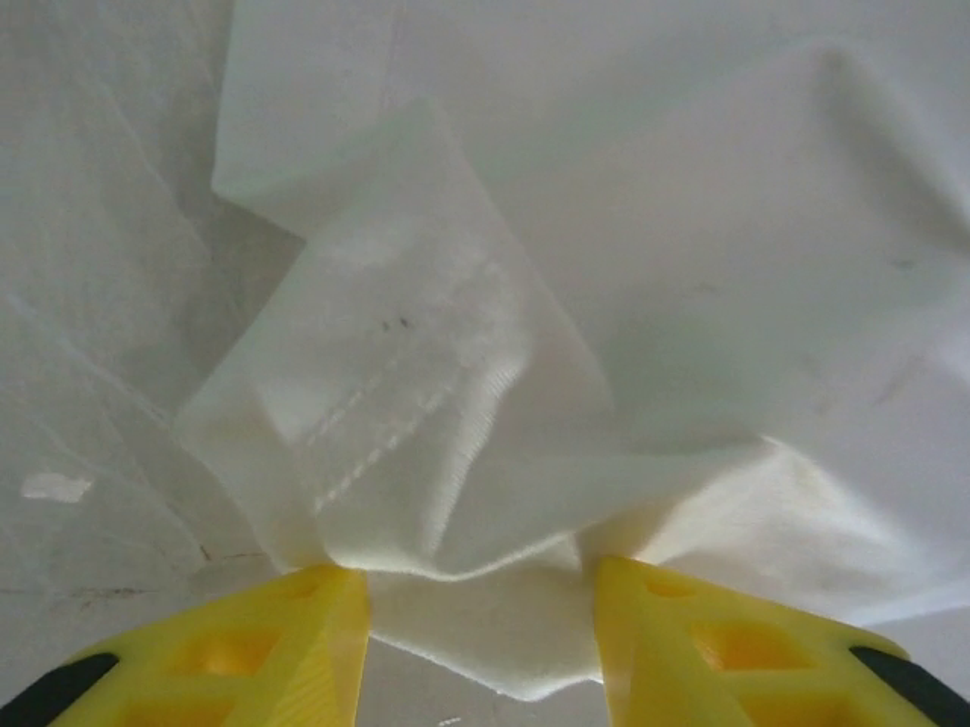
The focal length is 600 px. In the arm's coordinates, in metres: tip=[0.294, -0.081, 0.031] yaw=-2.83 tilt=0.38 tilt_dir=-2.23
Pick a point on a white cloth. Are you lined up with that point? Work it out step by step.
White cloth: pixel (587, 317)
Where the gripper would land: (476, 581)
Error right in the image ≈ 0.022 m
Error up in the image ≈ 0.040 m
Image right, in the arm's axes = (cos(yaw), sin(yaw)) = (cos(-2.83), sin(-2.83)) = (-0.952, -0.307)
Image up, in the arm's axes = (-sin(yaw), cos(yaw)) = (0.307, -0.952)
Move = error right × image right + error up × image up = 0.022 × (-0.952, -0.307) + 0.040 × (0.307, -0.952) = (-0.009, -0.045) m
New position = tip + move = (0.294, -0.081) + (-0.009, -0.045) = (0.285, -0.126) m
Distance to move = √((-0.009)² + (-0.045)²) = 0.046 m
Lined up (within 0.02 m)? 0.046 ≥ 0.02, so no
